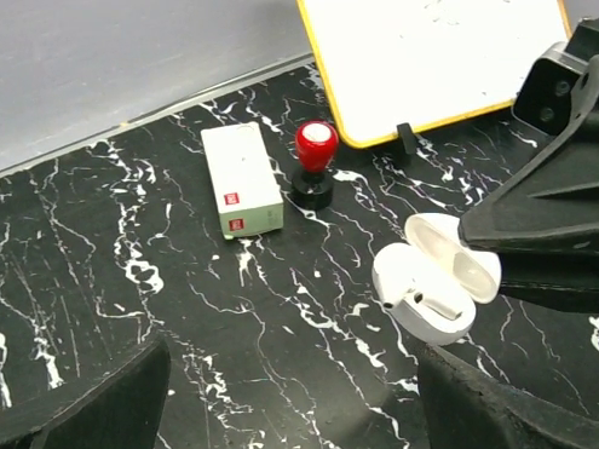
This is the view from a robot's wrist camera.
**Can the hand, opened 0.9 inches, get around the box near (241, 182)? Format: JSON**
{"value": false}

**Camera-wise, the case near (427, 291) or the red stamp near (315, 157), which is closer? Format: JSON**
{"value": "case"}

**Tell me how far into the scene the box near (241, 182) sits, measured from the camera. In inches, please. No need to be exact. Format: JSON**
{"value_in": 16}

